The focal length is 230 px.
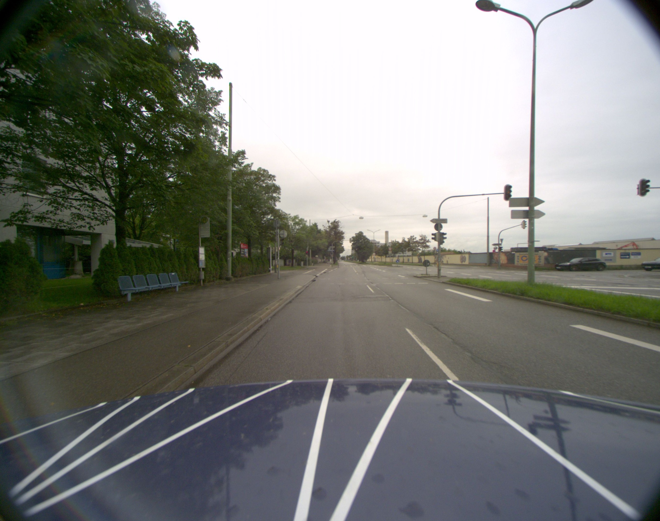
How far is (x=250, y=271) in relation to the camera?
59.3 feet

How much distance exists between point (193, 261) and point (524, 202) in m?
14.3

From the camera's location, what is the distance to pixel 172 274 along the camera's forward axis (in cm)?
959

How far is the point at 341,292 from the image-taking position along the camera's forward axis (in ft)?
38.0

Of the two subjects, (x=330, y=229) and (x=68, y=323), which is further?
(x=330, y=229)

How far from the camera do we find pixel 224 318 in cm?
635

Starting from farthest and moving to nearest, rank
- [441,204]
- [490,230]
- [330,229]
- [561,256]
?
[330,229]
[490,230]
[561,256]
[441,204]

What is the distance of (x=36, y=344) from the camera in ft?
13.8

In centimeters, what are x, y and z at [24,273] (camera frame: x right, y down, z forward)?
(-673, 22, 508)

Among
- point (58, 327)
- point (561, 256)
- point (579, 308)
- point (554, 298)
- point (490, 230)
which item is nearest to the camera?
point (58, 327)

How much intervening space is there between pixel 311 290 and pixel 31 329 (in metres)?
9.36

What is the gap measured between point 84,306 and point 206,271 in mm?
5595

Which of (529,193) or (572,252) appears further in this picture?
(572,252)

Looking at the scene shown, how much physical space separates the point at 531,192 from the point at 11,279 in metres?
14.7

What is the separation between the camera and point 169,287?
9063 millimetres

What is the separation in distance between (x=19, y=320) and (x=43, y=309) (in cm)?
84

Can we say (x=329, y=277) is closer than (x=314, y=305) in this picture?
No

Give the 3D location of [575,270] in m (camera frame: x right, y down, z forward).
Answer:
(28.70, 0.82, 27.21)

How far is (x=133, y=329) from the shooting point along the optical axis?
524 centimetres

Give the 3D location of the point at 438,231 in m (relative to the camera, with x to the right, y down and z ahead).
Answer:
(7.47, -2.17, 16.09)

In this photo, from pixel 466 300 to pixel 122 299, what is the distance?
1146 centimetres

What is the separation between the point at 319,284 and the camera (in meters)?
15.6

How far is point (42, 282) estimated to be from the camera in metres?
5.49
